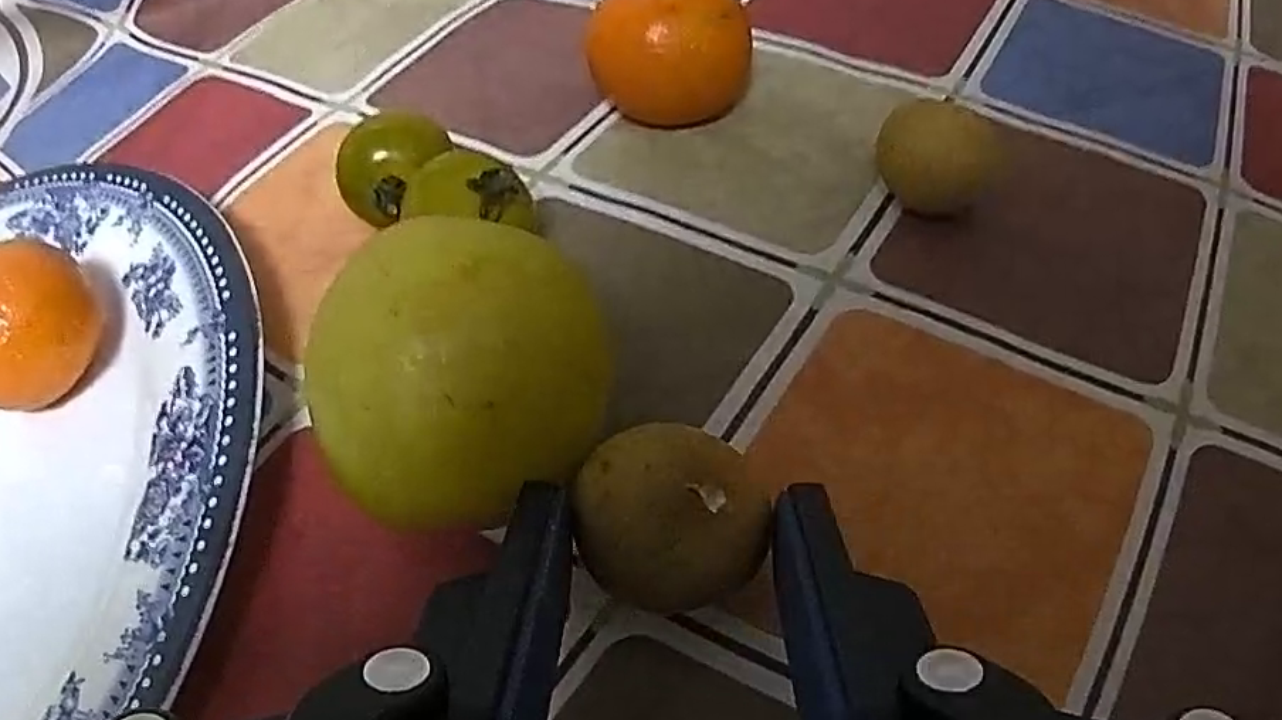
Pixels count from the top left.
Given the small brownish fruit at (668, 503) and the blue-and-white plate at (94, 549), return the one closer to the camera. Going with the small brownish fruit.
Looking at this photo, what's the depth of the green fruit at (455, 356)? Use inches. Roughly 4.7 in from the viewpoint.
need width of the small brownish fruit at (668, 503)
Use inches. Around 1.0 in across.
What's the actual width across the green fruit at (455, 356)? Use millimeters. Roughly 48 mm.
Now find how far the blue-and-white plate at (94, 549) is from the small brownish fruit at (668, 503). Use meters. 0.117 m
